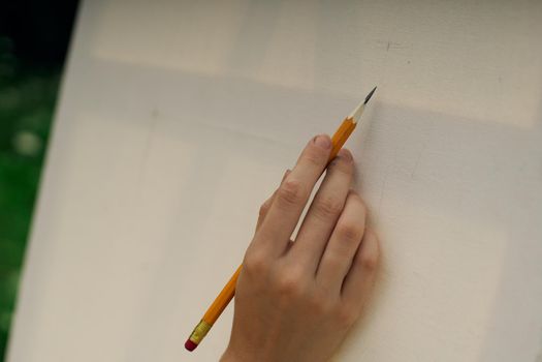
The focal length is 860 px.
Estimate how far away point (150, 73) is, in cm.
63.1
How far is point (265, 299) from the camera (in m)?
0.45
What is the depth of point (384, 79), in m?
0.46
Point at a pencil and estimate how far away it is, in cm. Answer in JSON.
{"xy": [232, 279], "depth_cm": 48.0}
